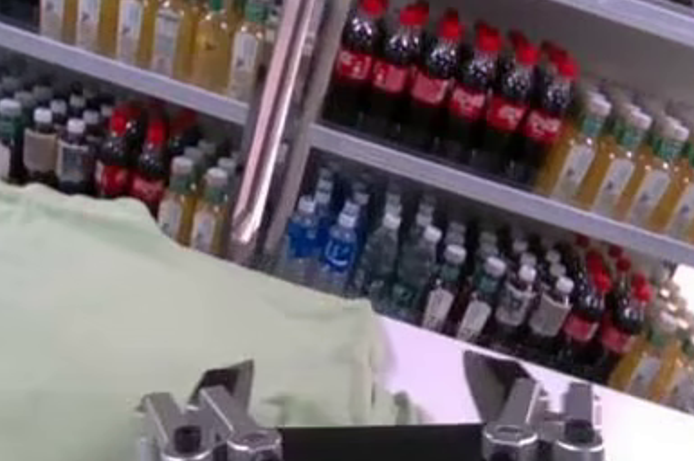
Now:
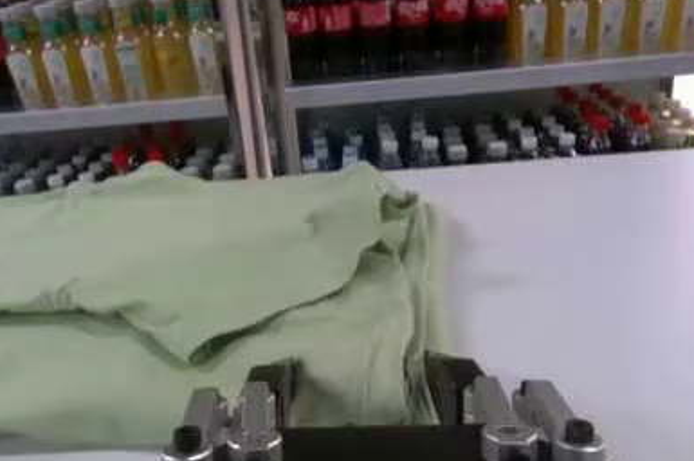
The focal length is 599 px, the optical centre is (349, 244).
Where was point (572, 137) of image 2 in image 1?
[570, 285]
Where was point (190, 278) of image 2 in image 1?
[105, 408]
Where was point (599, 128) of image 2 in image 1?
[599, 287]
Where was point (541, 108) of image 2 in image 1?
[550, 239]
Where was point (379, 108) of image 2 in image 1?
[394, 177]
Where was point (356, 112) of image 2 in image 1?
[370, 168]
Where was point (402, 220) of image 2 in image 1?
hidden
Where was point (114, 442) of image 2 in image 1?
out of view
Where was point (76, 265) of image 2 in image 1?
out of view
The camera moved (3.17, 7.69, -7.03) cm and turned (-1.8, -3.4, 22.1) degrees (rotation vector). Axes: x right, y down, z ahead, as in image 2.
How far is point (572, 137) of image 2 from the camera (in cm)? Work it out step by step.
Same point in image 1: (570, 285)
Lens distortion: small
Without the rotation = (570, 285) rotated by (1.8, 3.4, -22.1) degrees = (606, 172)
Parallax in y = 172 - 137 = 35 px
Pixels from centre = 172 - 244 = -72 px
Depth = (focal length · move down - pixels from centre · move ahead) / parallax = (599 · 7.69 - (-72) · (-7.03)) / 35 = (4606.31 - 506.16) / 35 = 4100.15 / 35 = 117.1 cm
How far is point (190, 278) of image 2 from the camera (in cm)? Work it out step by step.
Same point in image 1: (105, 408)
Lens distortion: small
Without the rotation = (105, 408) rotated by (1.8, 3.4, -22.1) degrees = (220, 456)
Parallax in y = 456 - 278 = 178 px
Pixels from centre = 456 - 244 = 212 px
Depth = (focal length · move down - pixels from centre · move ahead) / parallax = (599 · 7.69 - 212 · (-7.03)) / 178 = (4606.31 - (-1490.36)) / 178 = 6096.67 / 178 = 34.3 cm
